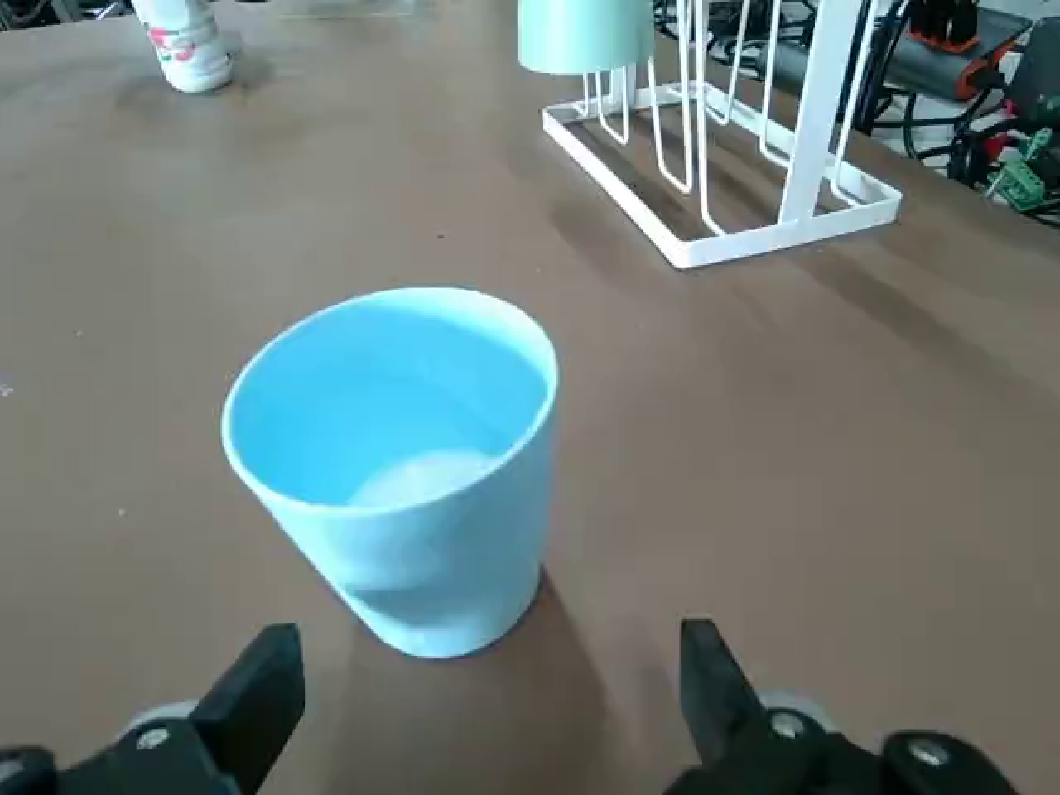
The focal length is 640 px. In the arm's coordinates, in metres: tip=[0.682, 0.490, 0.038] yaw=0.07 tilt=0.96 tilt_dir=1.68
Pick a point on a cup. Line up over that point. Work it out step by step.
Cup: pixel (399, 474)
Spot straight below the gripper: (496, 624)
Error right in the picture ≈ -0.032 m
Error up in the picture ≈ 0.054 m
Picture right, in the arm's axes = (cos(yaw), sin(yaw)) = (cos(0.07), sin(0.07)) = (0.998, 0.070)
Picture up, in the arm's axes = (-sin(yaw), cos(yaw)) = (-0.070, 0.998)
Move = error right · picture right + error up · picture up = -0.032 · (0.998, 0.070) + 0.054 · (-0.070, 0.998) = (-0.036, 0.052) m
Goal = tip + move = (0.682, 0.490) + (-0.036, 0.052) = (0.646, 0.542) m
Distance to move = √((-0.036)² + 0.052²) = 0.063 m
Already lined up (within 0.02 m)? 0.063 ≥ 0.02, so no
